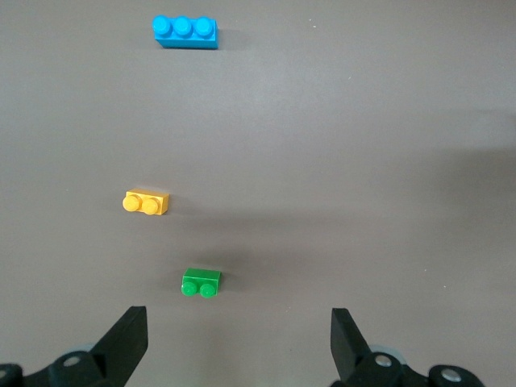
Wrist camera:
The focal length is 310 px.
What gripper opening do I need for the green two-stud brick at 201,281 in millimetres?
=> 64
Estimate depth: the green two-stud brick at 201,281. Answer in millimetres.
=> 543
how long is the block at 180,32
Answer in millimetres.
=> 95
